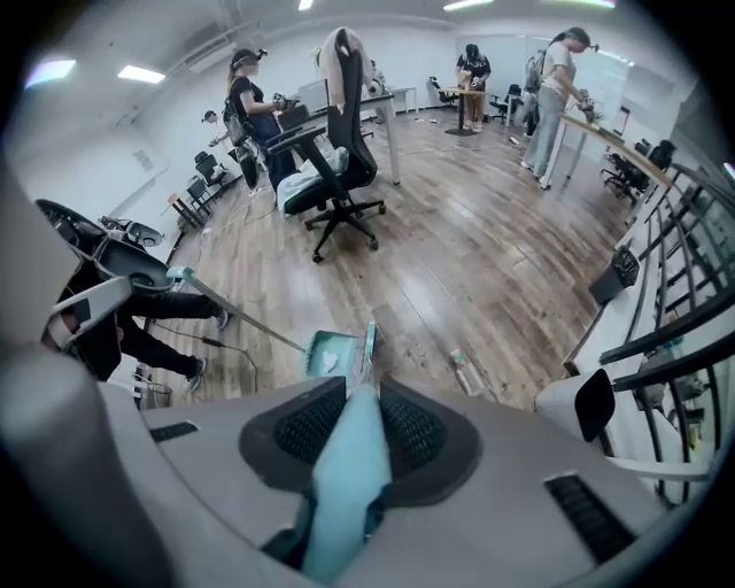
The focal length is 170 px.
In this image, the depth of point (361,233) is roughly 1.194 m.
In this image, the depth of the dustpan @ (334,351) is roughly 0.815 m.
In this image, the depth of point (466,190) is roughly 1.218 m.
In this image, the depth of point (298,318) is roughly 0.968 m.
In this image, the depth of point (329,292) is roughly 1.008 m.
